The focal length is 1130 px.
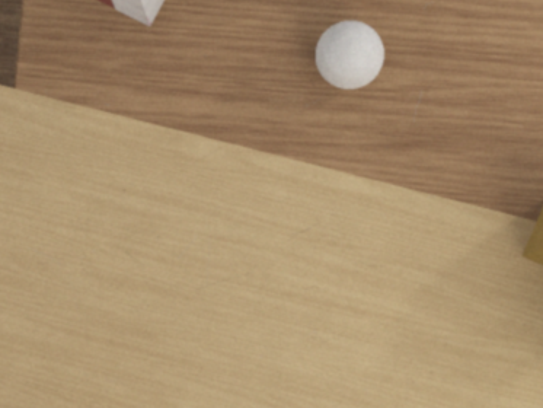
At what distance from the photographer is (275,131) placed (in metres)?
0.84

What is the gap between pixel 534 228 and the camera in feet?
2.72

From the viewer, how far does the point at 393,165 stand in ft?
2.75

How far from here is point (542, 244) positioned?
2.554ft
